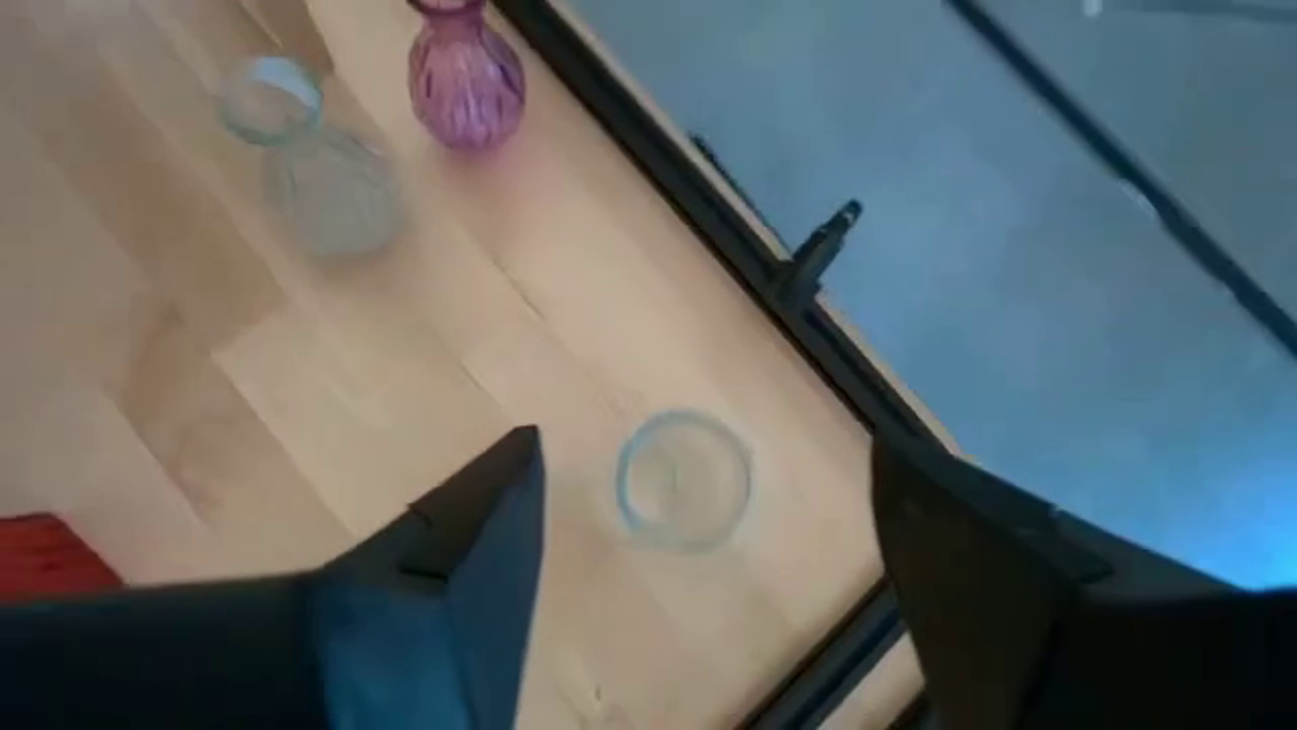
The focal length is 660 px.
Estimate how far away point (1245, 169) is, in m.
1.582
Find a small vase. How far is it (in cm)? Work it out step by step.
Pixel: (467, 67)
Endpoints: (410, 75), (521, 73)
Apparent span = sqrt((521 - 410)**2 + (75 - 73)**2) = 111 px
True span ~ 5.5 cm
Depth = focal length * true span / apparent span = 660 * 5.5 / 111 = 32.7 cm
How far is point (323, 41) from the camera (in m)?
0.374
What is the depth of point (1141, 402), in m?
1.385
